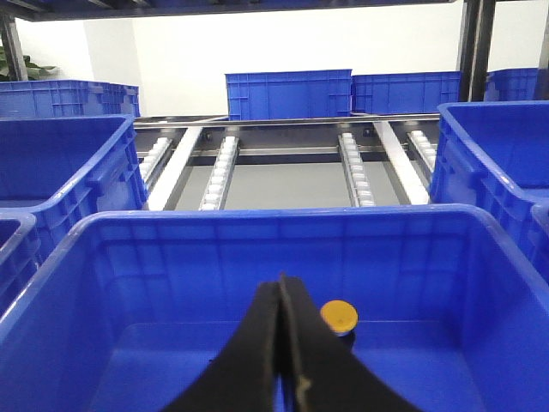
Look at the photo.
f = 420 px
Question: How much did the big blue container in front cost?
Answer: Can't tell from a photo.

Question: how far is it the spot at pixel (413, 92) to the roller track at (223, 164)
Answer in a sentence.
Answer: The actual distance between the spot at pixel (413, 92) and the roller track at (223, 164) is close to 1.142m.

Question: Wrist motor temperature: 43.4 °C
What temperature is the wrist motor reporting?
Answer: The wrist motor is reporting 43.4 °C.

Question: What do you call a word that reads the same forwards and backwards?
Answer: A palindrome

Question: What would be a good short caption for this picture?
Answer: Reaching into a blue bin

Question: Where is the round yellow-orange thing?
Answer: It is inside the large blue bin at the front, near the back wall of the bin.

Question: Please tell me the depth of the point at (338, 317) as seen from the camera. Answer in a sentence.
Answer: The point at (338, 317) sits 0.432m from the camera.

